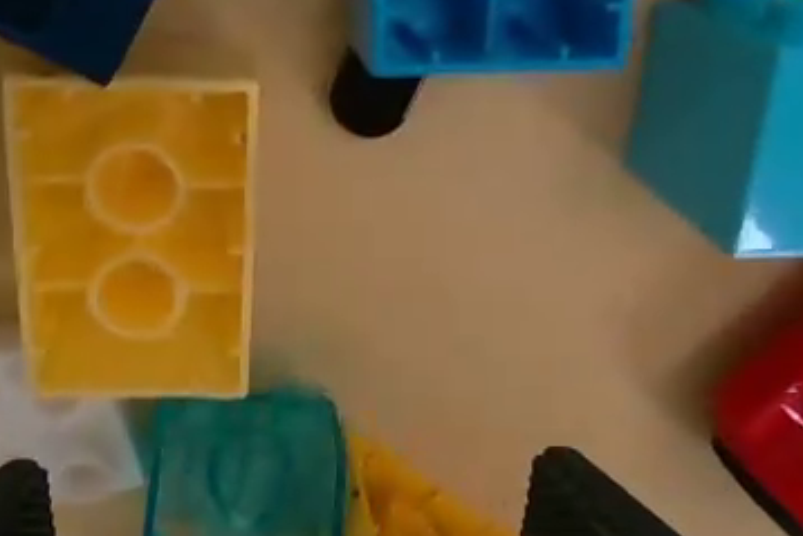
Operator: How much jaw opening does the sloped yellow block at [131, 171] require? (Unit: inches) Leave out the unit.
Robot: 1.3
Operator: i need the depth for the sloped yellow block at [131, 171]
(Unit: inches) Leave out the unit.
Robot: 4.7
